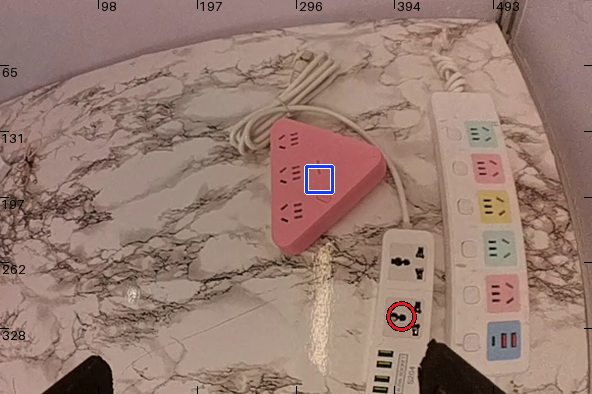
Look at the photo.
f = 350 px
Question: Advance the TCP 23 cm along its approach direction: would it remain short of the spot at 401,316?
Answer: no

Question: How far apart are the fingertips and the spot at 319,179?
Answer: approximately 26.1 cm

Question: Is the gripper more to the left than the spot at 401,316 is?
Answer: yes

